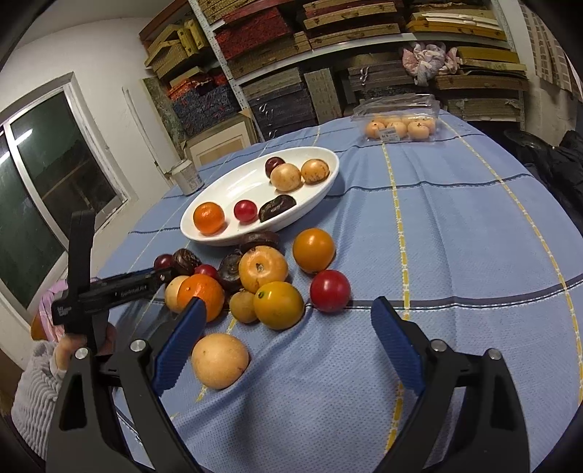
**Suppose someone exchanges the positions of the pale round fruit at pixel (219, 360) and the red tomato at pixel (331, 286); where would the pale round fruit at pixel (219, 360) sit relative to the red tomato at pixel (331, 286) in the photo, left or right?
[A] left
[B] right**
[B]

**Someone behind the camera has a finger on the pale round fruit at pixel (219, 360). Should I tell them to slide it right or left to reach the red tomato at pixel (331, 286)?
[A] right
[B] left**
[A]

